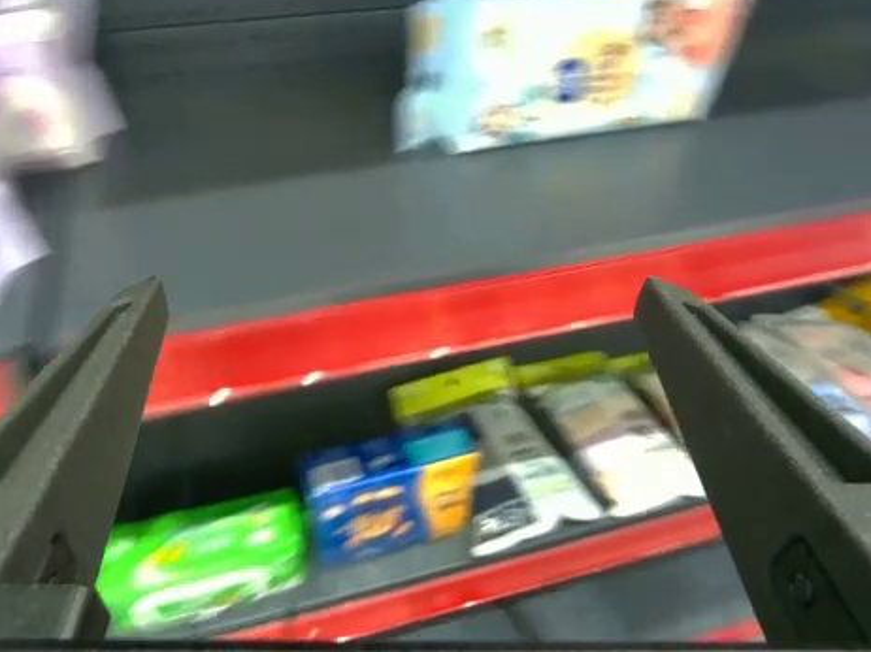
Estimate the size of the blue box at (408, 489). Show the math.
Actual size ≈ 16.6 cm
Opposite edges: (310, 512), (476, 474)
Size in pixels = √((476 − 310)² + (512 − 474)²) = 170 px
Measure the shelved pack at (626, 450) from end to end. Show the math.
Actual size ≈ 23.1 cm
Opposite edges: (560, 358), (664, 504)
Size in pixels = √((664 − 560)² + (504 − 358)²) = 179 px
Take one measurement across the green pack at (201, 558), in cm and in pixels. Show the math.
Actual size ≈ 10.4 cm
Opposite edges: (191, 508), (213, 614)
Size in pixels = √((213 − 191)² + (614 − 508)²) = 108 px
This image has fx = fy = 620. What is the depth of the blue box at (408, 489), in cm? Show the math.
Depth = focal length × actual size / size in pixels = 620 × 16.6 / 170 = 60.5 cm
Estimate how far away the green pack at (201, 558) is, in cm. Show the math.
Depth = focal length × actual size / size in pixels = 620 × 10.4 / 108 = 59.7 cm
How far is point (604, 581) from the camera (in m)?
1.03
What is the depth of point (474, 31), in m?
0.39
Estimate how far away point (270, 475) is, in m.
0.76
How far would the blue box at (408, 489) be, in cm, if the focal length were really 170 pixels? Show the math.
Depth = focal length × actual size / size in pixels = 170 × 16.6 / 170 = 16.6 cm
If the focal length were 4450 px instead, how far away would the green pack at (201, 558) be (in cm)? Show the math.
Depth = focal length × actual size / size in pixels = 4450 × 10.4 / 108 = 428.5 cm
